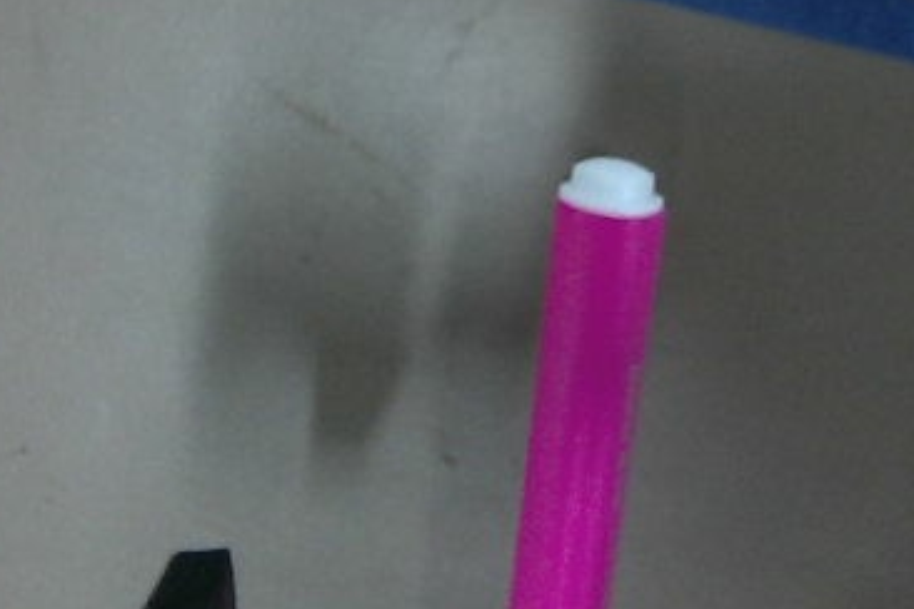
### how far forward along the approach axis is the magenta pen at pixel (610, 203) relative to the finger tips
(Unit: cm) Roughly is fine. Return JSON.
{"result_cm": 1}

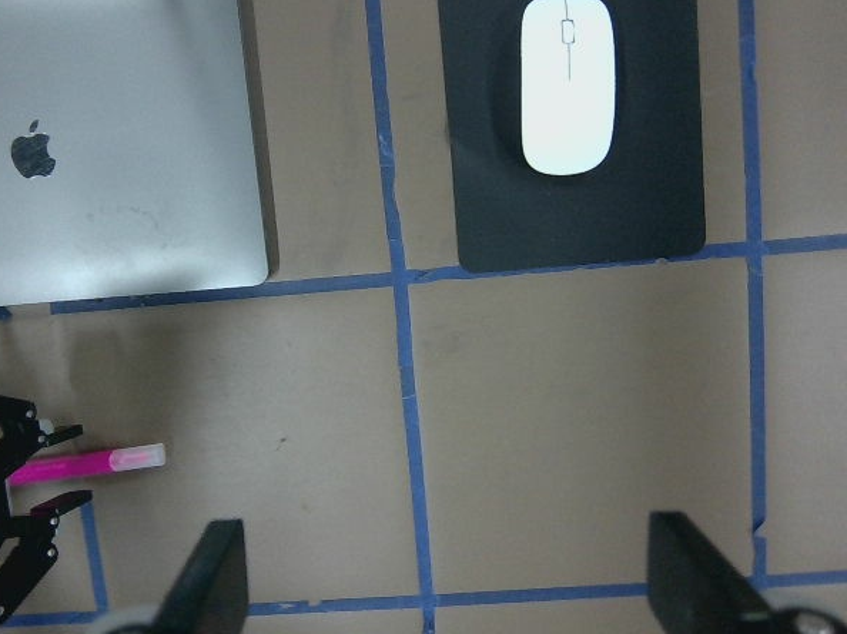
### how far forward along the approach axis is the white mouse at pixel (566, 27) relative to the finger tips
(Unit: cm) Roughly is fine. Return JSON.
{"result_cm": 27}

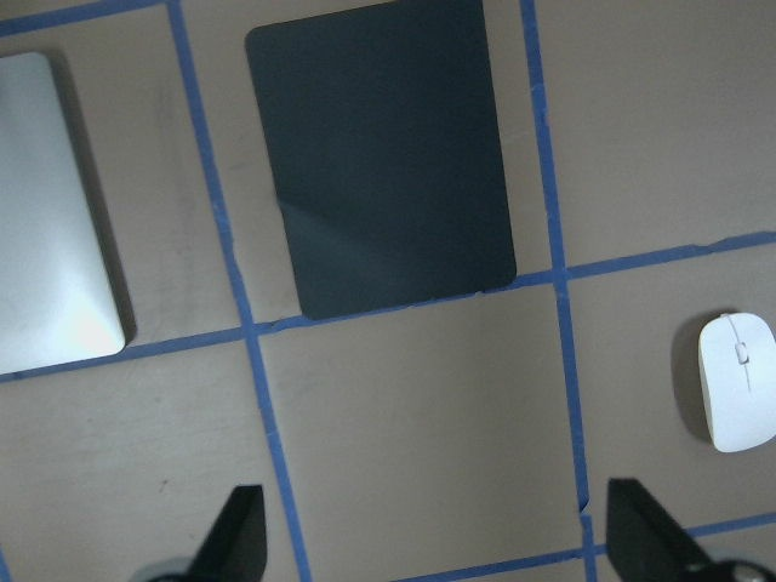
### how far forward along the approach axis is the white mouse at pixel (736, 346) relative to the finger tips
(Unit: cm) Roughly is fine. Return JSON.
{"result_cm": 26}

